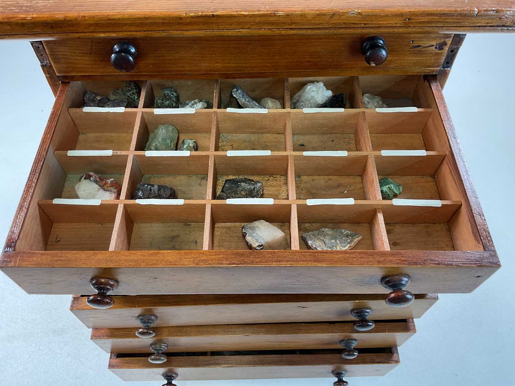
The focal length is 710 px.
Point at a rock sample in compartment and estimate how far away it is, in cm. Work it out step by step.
Position in the image: (331, 239)
Edge pixels: (302, 239), (362, 237)
Size in the image = √((362 - 302)² + (239 - 237)²) = 60 px
True size ≈ 5.1 cm
Depth = focal length × true size / size in the image = 710 × 5.1 / 60 = 60.3 cm
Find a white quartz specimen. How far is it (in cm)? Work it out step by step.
Position in the image: (264, 236)
Edge pixels: (241, 229), (287, 243)
Size in the image = √((287 - 241)² + (243 - 229)²) = 48 px
True size ≈ 4.0 cm
Depth = focal length × true size / size in the image = 710 × 4.0 / 48 = 59.2 cm
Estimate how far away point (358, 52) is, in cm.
60.3
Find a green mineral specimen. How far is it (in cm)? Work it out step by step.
Position in the image: (162, 138)
Edge pixels: (145, 149), (176, 130)
Size in the image = √((176 - 145)² + (149 - 130)²) = 36 px
True size ≈ 3.3 cm
Depth = focal length × true size / size in the image = 710 × 3.3 / 36 = 65.1 cm
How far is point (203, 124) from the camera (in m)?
0.653
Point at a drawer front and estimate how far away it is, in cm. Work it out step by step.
Position in the image: (240, 309)
Edge pixels: (72, 312), (435, 299)
Size in the image = √((435 - 72)² + (312 - 299)²) = 363 px
True size ≈ 32.0 cm
Depth = focal length × true size / size in the image = 710 × 32.0 / 363 = 62.6 cm
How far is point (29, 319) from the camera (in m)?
0.826
